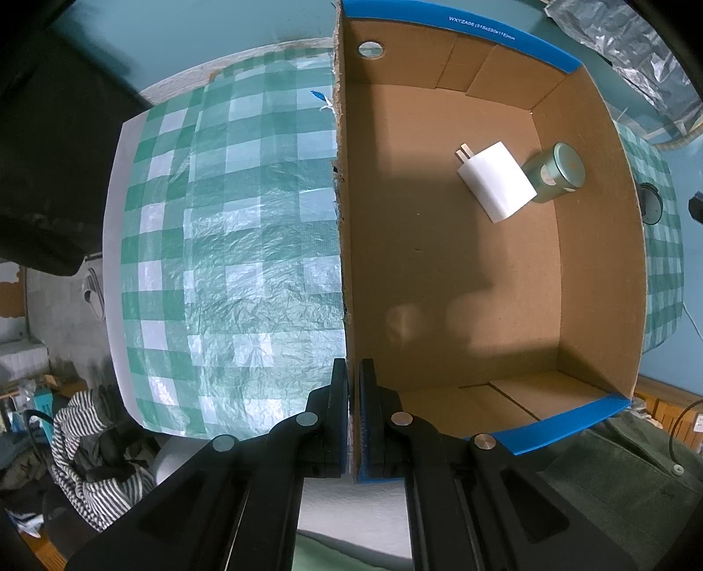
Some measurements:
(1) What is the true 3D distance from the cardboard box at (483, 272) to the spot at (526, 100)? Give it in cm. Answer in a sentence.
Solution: A straight line from the cardboard box at (483, 272) to the spot at (526, 100) would be 21.4 centimetres long.
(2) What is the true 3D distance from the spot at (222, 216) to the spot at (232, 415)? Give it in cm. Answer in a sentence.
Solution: A straight line from the spot at (222, 216) to the spot at (232, 415) would be 18.6 centimetres long.
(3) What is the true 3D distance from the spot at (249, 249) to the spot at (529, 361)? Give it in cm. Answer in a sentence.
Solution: A straight line from the spot at (249, 249) to the spot at (529, 361) would be 28.5 centimetres long.
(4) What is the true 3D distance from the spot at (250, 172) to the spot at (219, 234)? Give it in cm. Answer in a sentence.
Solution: A straight line from the spot at (250, 172) to the spot at (219, 234) would be 6.2 centimetres long.
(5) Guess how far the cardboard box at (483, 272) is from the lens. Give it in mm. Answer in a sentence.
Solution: In this image, the depth of the cardboard box at (483, 272) is roughly 216 millimetres.
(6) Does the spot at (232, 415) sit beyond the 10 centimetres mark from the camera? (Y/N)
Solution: Y.
